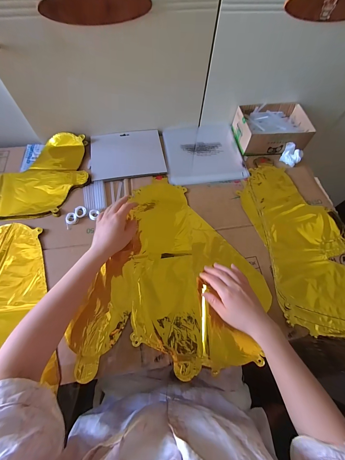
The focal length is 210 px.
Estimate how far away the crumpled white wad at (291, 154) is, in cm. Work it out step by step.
Edges: (295, 144), (285, 164)
Physical span ≈ 6.2 cm
Apparent span = sqrt((295 - 285)^2 + (164 - 144)^2) = 22 px
Depth = focal length * physical span / apparent span = 210 * 6.2 / 22 = 59.2 cm
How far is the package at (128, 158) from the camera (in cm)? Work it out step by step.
Edges: (89, 160), (163, 151)
Physical span ≈ 20.0 cm
Apparent span = sqrt((163 - 89)^2 + (160 - 151)^2) = 75 px
Depth = focal length * physical span / apparent span = 210 * 20.0 / 75 = 56.0 cm
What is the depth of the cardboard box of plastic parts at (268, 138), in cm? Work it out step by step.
Edges: (232, 132), (315, 128)
Physical span ≈ 23.1 cm
Apparent span = sqrt((315 - 232)^2 + (132 - 128)^2) = 83 px
Depth = focal length * physical span / apparent span = 210 * 23.1 / 83 = 58.4 cm
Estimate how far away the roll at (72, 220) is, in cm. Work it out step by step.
Edges: (69, 212), (69, 229)
Physical span ≈ 3.7 cm
Apparent span = 229 - 212 = 17 px
Depth = focal length * physical span / apparent span = 210 * 3.7 / 17 = 45.7 cm
